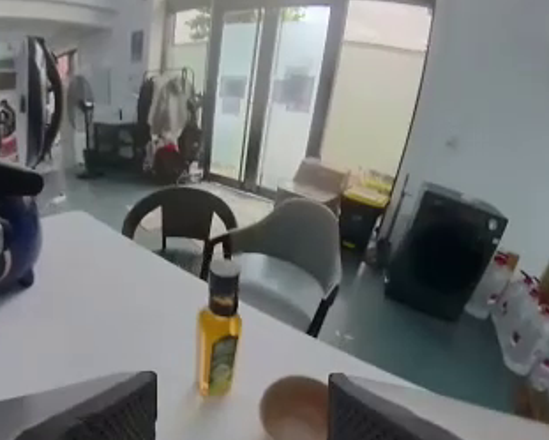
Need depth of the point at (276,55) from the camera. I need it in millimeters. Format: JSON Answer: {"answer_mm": 3226}
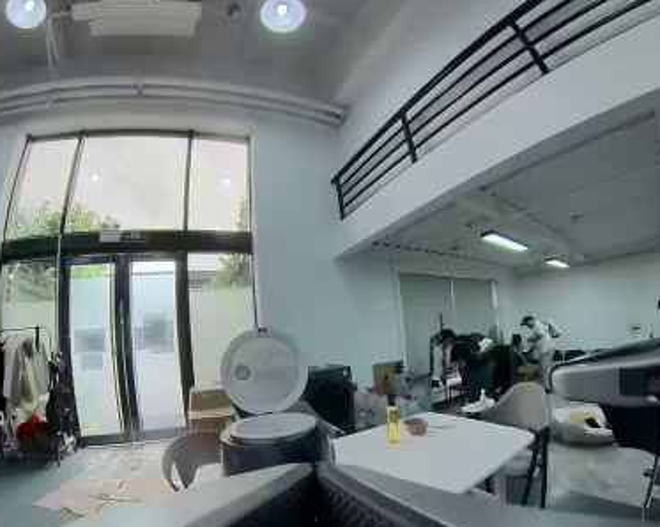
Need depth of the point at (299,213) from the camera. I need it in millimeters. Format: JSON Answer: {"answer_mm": 4438}
